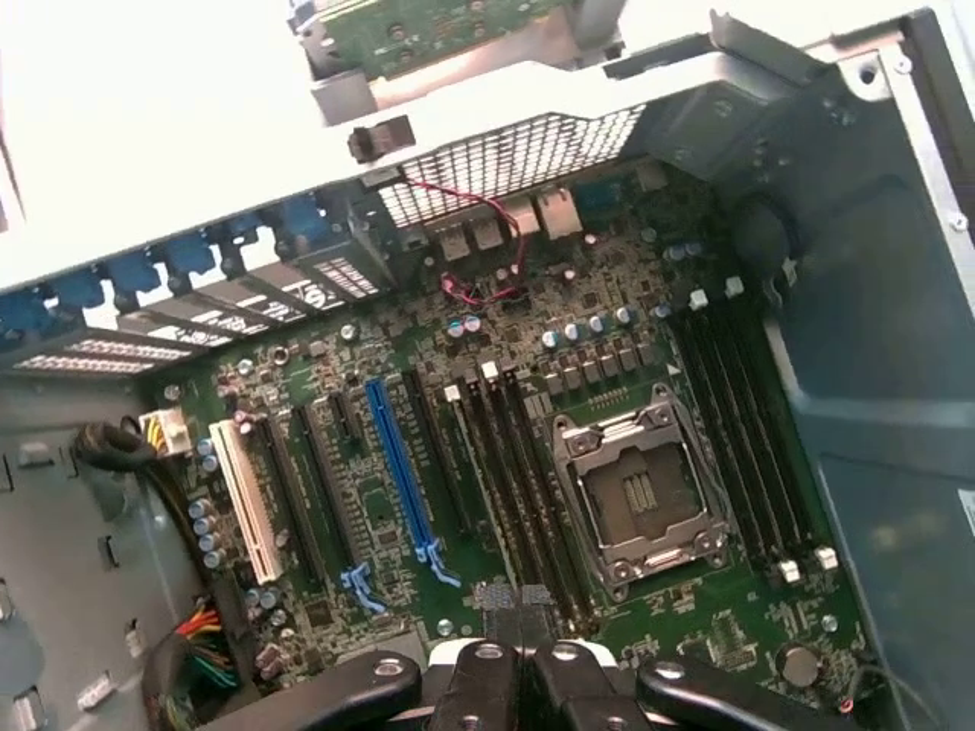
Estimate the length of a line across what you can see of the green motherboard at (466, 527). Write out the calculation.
Physical span: about 30.4 cm
Endpoints: (249, 603), (789, 416)
Span in the image = sqrt((789 - 249)^2 + (603 - 416)^2) = 571 px
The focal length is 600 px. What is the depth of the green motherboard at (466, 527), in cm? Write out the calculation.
Depth = focal length * physical span / span in the image = 600 * 30.4 / 571 = 31.9 cm
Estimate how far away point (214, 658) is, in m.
0.286
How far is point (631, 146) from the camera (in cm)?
28.0
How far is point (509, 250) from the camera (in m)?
0.323
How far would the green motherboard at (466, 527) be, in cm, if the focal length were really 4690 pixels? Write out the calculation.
Depth = focal length * physical span / span in the image = 4690 * 30.4 / 571 = 249.7 cm
